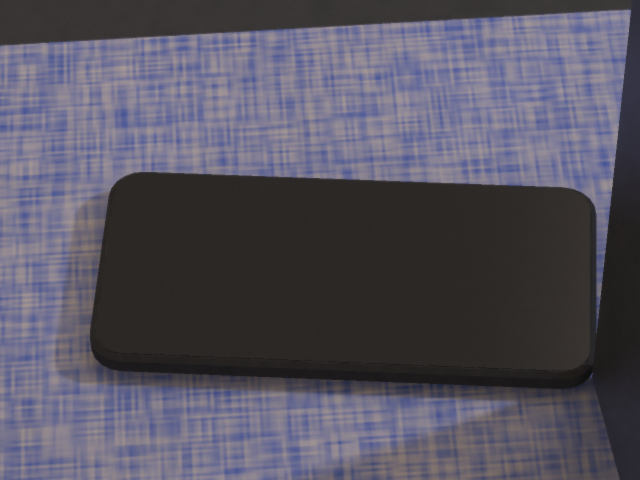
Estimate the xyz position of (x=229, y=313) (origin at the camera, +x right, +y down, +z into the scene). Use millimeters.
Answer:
(-28, 22, 844)

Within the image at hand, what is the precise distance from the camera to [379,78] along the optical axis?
0.912 metres

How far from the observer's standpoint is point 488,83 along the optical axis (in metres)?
0.910

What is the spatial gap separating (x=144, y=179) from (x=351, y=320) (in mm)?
86

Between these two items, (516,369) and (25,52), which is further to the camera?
(25,52)

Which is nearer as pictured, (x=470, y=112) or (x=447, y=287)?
(x=447, y=287)

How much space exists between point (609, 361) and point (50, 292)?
0.178 meters

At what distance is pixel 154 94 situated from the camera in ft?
2.984

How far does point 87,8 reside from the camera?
70.59 inches

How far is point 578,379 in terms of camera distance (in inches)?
32.70

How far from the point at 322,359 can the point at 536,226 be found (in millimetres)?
84

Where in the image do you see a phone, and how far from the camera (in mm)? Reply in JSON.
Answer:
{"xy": [347, 280], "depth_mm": 851}

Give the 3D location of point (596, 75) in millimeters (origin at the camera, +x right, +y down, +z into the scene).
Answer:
(91, -54, 912)

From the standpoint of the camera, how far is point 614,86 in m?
0.909

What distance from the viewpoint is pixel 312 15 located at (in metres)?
1.786

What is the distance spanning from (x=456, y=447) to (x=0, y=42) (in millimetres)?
1003

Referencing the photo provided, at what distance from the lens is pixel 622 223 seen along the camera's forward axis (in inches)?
29.82

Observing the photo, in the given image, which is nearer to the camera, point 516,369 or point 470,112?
point 516,369
